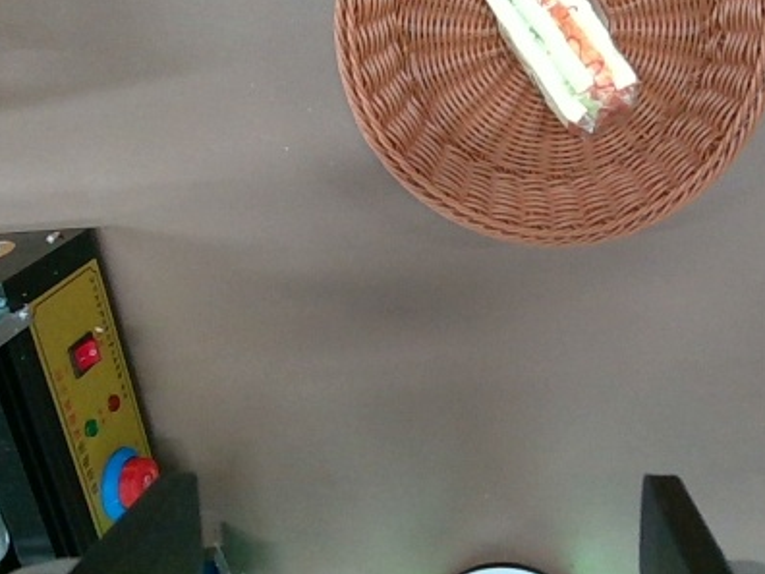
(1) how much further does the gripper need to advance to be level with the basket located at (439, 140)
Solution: 16.0 inches
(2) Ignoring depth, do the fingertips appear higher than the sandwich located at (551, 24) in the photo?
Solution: no
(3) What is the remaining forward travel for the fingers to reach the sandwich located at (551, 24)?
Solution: 12.4 inches
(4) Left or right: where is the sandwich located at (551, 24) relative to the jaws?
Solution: right
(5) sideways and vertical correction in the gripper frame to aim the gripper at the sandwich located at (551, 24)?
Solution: right 2.2 inches; up 5.3 inches
